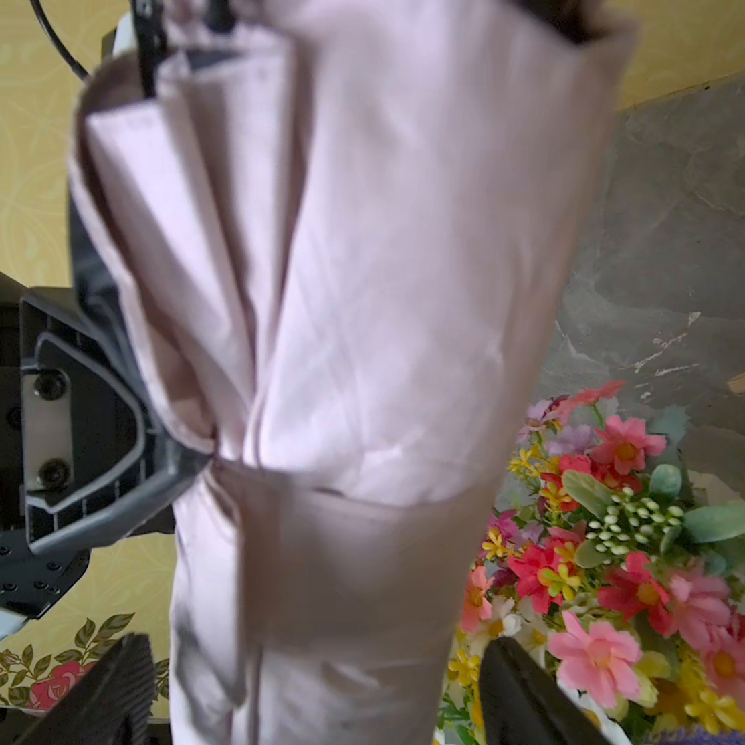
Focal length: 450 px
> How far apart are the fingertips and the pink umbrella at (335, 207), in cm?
About 8.4 cm.
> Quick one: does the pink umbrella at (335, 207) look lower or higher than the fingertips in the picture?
Higher.
